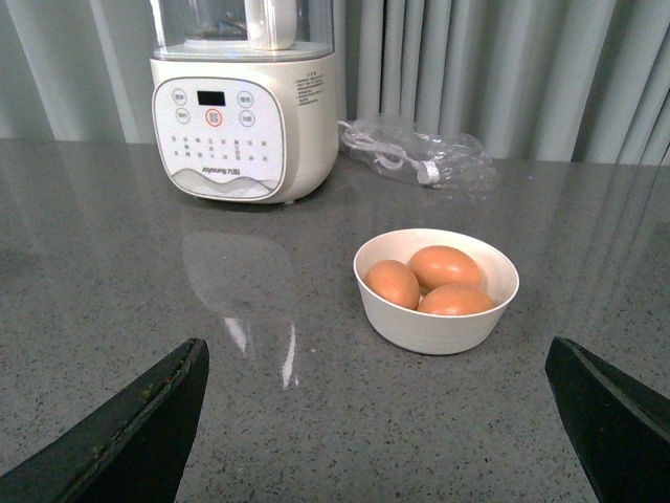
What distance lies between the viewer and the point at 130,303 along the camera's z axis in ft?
1.125

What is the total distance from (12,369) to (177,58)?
31.6cm

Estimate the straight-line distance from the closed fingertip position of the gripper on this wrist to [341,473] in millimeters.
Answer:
148

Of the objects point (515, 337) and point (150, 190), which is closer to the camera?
point (515, 337)

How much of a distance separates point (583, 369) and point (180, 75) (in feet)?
1.446

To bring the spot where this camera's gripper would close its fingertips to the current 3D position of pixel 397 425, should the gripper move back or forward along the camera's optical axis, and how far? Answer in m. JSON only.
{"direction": "forward", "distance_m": 0.142}

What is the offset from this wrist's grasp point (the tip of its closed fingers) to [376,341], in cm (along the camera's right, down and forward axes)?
(2.2, 3.9, 20.5)

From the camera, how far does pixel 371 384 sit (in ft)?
0.884

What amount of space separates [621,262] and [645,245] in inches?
2.30

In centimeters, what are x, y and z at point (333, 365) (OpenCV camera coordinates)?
(-0.2, 7.4, 28.4)

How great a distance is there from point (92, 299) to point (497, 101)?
0.622 m

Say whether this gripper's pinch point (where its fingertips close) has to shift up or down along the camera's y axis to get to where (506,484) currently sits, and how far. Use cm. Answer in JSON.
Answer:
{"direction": "down", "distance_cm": 9.4}

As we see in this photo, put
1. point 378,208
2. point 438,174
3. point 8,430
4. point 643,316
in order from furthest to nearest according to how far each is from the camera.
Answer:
point 438,174 > point 378,208 > point 643,316 > point 8,430

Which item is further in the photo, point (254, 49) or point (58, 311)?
point (254, 49)

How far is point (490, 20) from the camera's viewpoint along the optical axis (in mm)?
603

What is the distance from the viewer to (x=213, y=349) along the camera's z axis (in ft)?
0.973

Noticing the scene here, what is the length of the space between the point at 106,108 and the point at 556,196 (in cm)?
77.1

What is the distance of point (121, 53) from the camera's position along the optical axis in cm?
68.3

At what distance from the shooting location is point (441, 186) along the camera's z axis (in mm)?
563

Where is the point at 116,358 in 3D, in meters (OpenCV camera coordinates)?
(-0.152, 0.071, 0.287)

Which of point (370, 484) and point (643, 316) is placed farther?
point (643, 316)

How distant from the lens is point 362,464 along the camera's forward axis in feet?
0.727

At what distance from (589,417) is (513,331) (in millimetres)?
244

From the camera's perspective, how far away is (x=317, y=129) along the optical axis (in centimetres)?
46.7

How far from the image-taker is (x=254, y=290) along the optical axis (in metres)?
0.358

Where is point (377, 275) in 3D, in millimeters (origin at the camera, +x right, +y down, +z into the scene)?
(31, 13, 309)

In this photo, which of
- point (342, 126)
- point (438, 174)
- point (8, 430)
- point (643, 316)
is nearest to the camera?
point (8, 430)
